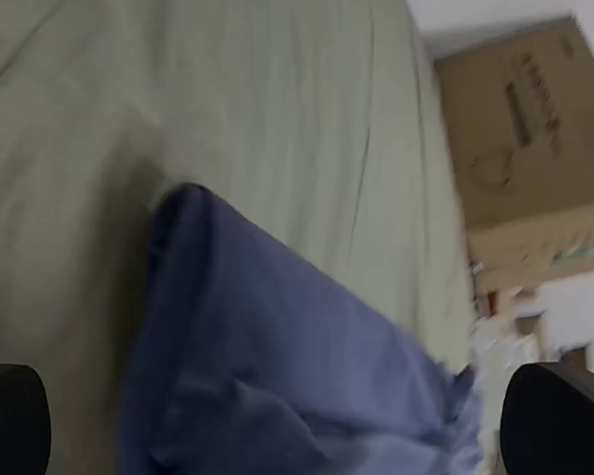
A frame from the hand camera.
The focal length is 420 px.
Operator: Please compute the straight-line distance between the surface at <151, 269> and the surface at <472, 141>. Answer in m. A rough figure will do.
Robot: 1.08 m.
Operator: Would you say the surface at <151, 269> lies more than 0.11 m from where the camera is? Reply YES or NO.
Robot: YES.
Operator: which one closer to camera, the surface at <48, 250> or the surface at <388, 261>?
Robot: The surface at <48, 250>.
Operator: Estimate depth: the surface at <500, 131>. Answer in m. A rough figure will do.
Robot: 1.01 m.
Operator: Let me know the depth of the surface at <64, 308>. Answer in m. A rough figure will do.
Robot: 0.11 m.
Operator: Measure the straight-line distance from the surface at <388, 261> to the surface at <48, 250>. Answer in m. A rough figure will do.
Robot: 0.32 m.
